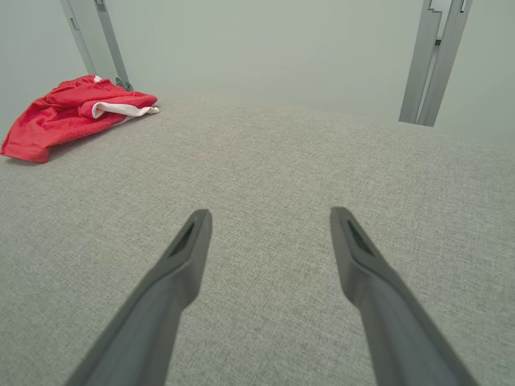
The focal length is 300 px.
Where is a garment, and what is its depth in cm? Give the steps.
Pixel: (67, 116)
Edge pixels: (0, 150), (121, 87)
Span in the image = √((121 − 0)² + (150 − 87)²) = 136 px
Physical span ≈ 19.8 cm
Depth = focal length × physical span / span in the image = 300 × 19.8 / 136 = 43.7 cm
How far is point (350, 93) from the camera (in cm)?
70.7
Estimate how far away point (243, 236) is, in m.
0.23
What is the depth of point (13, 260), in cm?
24.7
